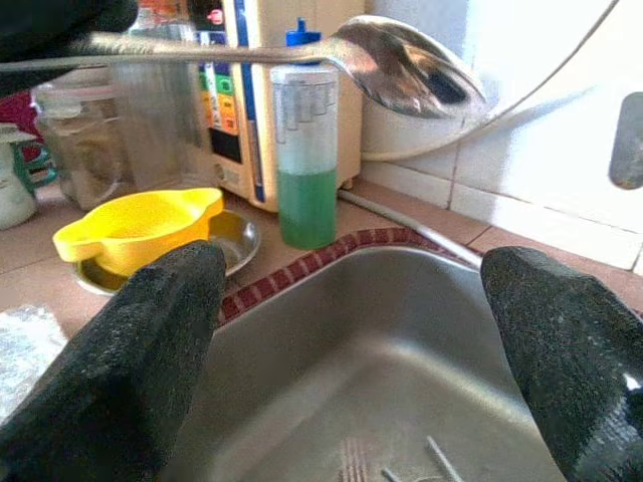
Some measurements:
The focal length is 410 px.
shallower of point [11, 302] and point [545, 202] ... Point [11, 302].
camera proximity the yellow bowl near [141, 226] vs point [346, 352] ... The yellow bowl near [141, 226].
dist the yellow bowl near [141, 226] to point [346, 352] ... 0.259 m.
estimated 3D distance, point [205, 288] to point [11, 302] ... 0.361 m.
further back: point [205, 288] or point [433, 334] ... Point [433, 334].
